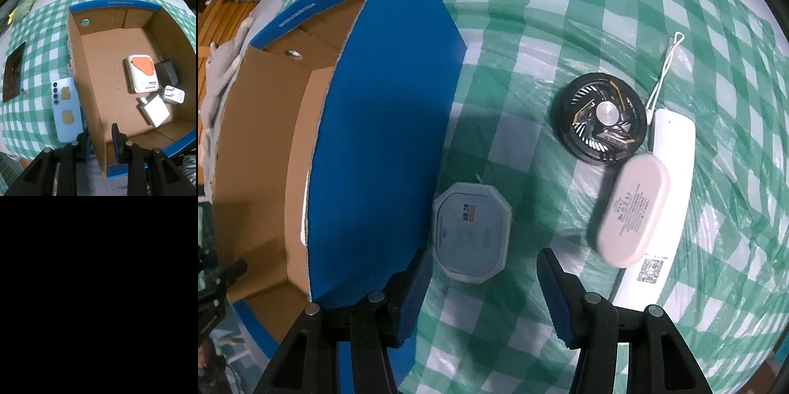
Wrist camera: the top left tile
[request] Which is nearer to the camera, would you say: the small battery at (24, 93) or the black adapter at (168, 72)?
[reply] The black adapter is nearer the lens.
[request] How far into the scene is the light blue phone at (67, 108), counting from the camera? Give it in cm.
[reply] I'd estimate 21cm.
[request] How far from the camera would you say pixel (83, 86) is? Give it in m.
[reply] Maybe 0.12m.
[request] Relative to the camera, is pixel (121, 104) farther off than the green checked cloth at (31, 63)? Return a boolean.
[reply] False
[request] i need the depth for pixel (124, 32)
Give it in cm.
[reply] 21cm or so.
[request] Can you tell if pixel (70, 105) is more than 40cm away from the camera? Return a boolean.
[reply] False
